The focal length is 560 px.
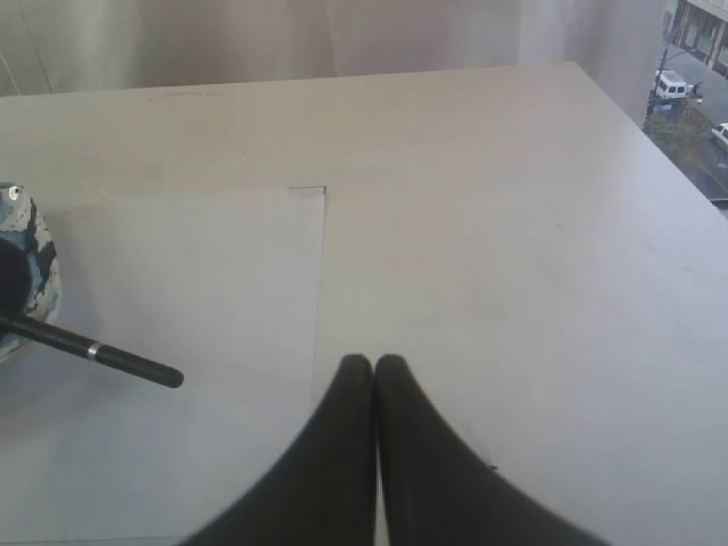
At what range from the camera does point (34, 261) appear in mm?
407

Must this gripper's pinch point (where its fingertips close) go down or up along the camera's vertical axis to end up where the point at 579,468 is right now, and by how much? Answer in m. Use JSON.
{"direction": "down", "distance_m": 0.071}

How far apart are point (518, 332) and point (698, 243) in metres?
0.165

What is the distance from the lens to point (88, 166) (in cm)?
54.6

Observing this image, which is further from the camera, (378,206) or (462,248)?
(378,206)

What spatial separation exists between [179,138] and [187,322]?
0.941 feet

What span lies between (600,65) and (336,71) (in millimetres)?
356

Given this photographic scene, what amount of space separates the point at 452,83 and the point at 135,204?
15.30 inches

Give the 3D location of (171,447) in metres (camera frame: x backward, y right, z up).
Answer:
(-0.291, -0.099, -0.102)

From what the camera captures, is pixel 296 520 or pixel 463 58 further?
pixel 463 58

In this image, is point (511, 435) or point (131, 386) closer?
point (511, 435)

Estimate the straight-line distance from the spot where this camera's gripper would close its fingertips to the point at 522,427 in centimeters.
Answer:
19.6

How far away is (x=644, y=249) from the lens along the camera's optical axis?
40.0 cm

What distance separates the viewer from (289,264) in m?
0.407

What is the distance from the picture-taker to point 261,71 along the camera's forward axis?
2.562 feet

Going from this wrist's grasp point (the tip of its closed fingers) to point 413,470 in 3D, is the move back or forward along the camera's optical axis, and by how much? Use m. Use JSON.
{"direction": "back", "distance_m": 0.045}

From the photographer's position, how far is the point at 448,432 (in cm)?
8.4

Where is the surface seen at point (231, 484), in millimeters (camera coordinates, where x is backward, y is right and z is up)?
(-273, -64, -114)

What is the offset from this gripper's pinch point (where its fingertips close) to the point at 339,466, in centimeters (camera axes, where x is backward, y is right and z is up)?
(4.3, -0.5, 0.4)

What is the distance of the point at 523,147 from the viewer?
53.2 centimetres

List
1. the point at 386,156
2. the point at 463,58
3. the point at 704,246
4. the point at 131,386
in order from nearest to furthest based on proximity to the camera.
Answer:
the point at 131,386
the point at 704,246
the point at 386,156
the point at 463,58

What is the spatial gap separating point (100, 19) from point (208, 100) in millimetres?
218

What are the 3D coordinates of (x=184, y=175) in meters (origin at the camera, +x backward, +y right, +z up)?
(-0.521, -0.165, 0.068)

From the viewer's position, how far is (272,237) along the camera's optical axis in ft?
1.428

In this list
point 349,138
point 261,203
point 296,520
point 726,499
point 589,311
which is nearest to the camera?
point 296,520

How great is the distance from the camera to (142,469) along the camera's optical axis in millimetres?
282

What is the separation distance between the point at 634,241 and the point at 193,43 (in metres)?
0.611
